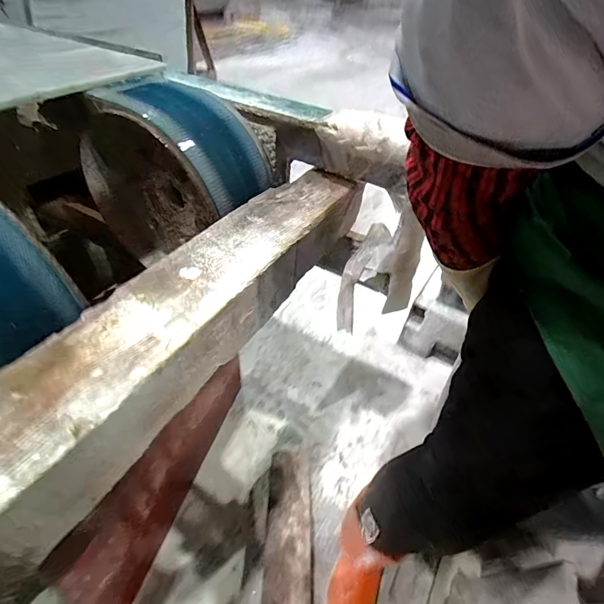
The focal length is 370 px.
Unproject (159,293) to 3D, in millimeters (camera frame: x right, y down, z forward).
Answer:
(-134, -8, 344)

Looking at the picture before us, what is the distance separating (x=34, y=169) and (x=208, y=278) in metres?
0.572

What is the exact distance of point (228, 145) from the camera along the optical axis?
1.583 ft

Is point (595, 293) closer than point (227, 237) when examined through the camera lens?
Yes

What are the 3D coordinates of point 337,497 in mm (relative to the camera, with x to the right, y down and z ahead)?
(80, 435, 812)

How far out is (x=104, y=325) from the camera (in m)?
0.314

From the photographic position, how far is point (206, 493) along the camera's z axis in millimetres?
802

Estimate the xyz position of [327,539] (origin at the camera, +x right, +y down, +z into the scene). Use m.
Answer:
(0.054, 0.494, 0.762)

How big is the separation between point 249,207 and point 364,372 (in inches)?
28.42

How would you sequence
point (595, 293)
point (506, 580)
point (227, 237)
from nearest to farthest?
1. point (595, 293)
2. point (227, 237)
3. point (506, 580)

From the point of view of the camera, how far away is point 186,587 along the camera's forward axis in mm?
684

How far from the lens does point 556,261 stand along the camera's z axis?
0.308 metres

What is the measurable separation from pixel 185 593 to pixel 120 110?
2.636ft

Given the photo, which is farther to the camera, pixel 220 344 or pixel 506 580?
pixel 506 580

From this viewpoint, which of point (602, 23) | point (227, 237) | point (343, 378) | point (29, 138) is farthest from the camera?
point (343, 378)

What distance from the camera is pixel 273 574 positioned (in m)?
0.660

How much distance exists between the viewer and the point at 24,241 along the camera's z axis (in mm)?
297

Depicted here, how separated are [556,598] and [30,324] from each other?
570 mm

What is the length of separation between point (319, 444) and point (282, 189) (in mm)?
647

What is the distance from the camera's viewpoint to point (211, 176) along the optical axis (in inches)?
19.27

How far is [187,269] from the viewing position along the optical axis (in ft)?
1.216

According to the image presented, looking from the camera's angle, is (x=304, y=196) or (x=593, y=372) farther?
(x=304, y=196)

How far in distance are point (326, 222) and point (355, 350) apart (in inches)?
26.70
